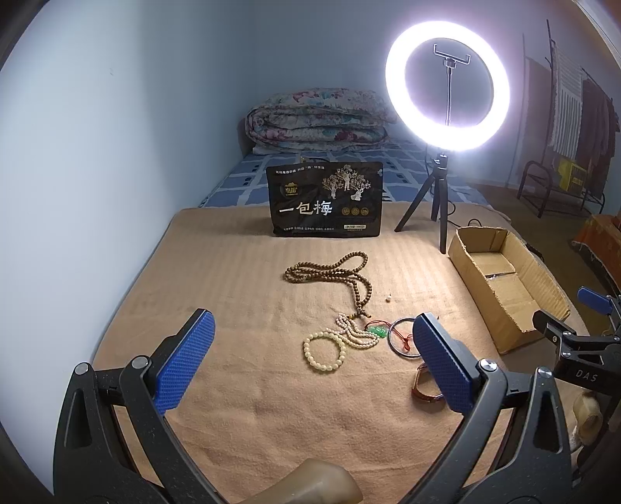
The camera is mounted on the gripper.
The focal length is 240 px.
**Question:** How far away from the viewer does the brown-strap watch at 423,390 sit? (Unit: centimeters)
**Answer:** The depth is 23.5 cm.

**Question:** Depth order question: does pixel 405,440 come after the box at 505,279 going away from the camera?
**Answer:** No.

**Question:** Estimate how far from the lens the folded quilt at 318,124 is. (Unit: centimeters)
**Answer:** 104.8 cm from the camera.

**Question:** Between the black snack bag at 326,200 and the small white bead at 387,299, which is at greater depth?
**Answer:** I think the black snack bag.

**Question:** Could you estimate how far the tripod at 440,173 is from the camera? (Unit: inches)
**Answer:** 16.6 in, roughly.

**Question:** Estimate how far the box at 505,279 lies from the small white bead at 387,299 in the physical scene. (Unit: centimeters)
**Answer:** That's roughly 27.1 cm.

